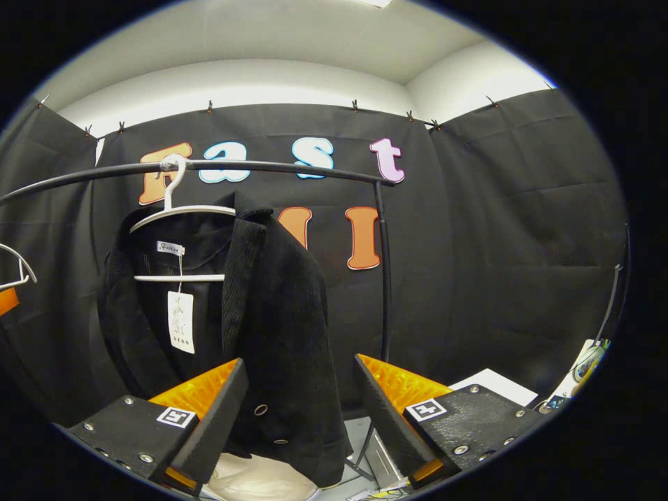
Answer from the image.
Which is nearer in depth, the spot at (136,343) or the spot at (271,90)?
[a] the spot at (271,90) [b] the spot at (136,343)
b
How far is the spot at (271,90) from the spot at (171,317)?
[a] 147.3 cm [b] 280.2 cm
a
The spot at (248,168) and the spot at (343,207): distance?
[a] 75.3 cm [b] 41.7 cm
a
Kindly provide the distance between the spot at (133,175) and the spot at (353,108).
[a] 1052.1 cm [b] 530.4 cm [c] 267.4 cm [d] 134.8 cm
d
